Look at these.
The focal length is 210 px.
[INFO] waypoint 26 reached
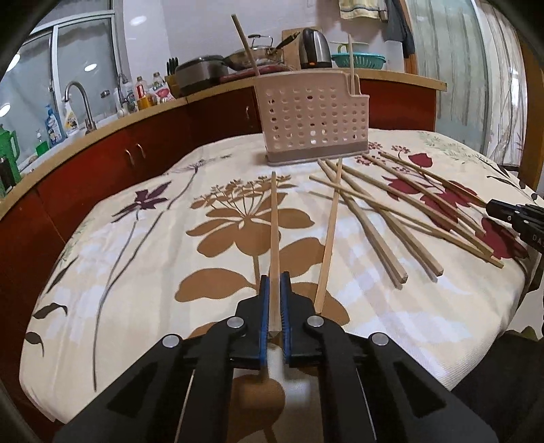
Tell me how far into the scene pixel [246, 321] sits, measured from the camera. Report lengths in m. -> 0.079m
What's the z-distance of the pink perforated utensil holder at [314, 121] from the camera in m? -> 0.283m
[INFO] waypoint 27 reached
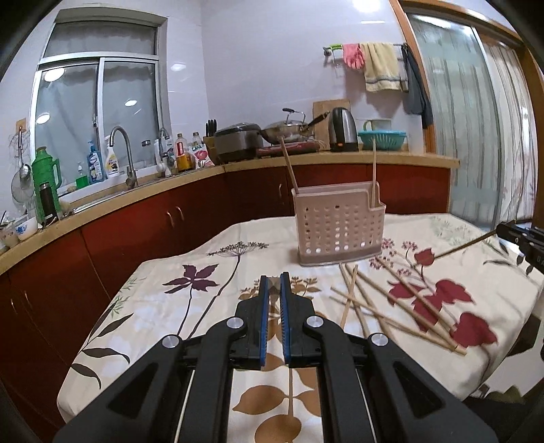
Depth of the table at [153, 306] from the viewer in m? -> 0.331m
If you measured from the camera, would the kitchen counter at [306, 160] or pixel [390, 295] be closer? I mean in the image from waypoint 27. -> Pixel [390, 295]
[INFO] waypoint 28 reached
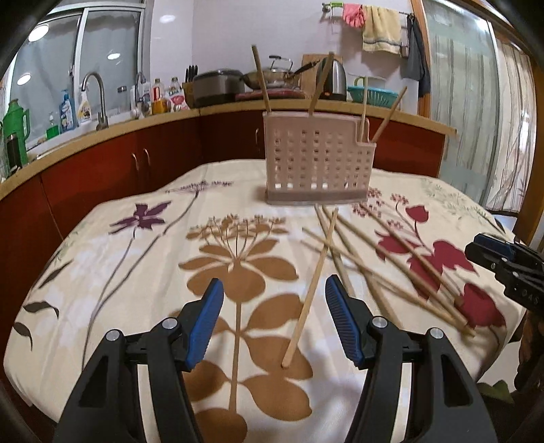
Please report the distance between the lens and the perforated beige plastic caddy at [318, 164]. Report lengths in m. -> 0.305m
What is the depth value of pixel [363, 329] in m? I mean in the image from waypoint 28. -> 0.072m
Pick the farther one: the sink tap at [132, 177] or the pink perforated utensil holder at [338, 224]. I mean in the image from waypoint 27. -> The sink tap
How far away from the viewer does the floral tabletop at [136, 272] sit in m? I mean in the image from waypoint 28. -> 0.208m
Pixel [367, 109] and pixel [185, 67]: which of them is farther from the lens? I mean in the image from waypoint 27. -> Pixel [185, 67]
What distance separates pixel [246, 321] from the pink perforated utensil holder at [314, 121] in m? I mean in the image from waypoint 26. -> 0.296m
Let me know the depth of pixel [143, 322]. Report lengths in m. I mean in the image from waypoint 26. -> 0.131m
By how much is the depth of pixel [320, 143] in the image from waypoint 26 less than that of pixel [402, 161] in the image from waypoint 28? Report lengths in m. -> 0.353m
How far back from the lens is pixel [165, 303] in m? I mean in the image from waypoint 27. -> 0.341m
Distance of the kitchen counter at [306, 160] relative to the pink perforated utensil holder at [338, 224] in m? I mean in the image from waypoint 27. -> 0.561m
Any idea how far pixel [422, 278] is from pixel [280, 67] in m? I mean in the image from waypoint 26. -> 1.096m
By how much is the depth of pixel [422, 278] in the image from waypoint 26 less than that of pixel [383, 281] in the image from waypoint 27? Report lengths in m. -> 0.202m
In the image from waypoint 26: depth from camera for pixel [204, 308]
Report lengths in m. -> 0.140m
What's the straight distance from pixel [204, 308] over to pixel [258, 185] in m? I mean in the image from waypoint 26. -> 0.184m
